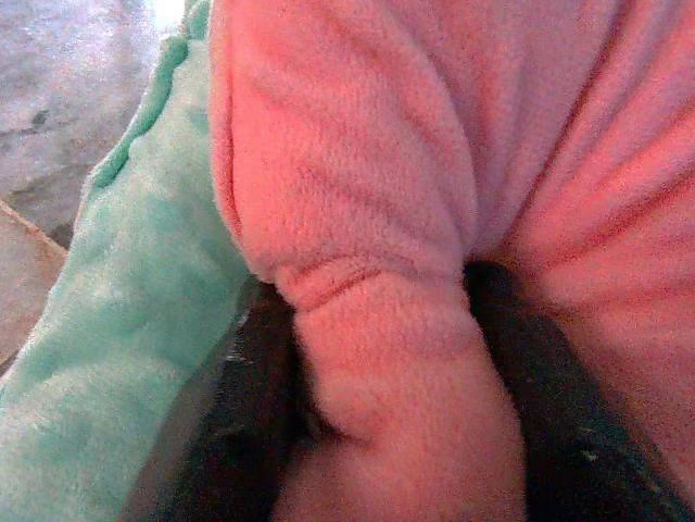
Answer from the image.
1. i need the depth for the spot at pixel column 104, row 496
Use a full sentence.
Seen from the camera, the spot at pixel column 104, row 496 lies at a depth of 7.5 cm.
2. Compute the depth of the spot at pixel column 318, row 392 in camera coordinates. Use a full sentence.
Looking through the camera, the spot at pixel column 318, row 392 is about 6.8 cm away.
3. Depth estimate for the spot at pixel column 49, row 470, please. Use a full sentence.
The picture puts the spot at pixel column 49, row 470 at a depth of 7.7 cm.
4. Estimate how far from the lens the spot at pixel column 375, row 381 is. Use a full sentence.
The spot at pixel column 375, row 381 lies at roughly 6.3 cm from the camera.
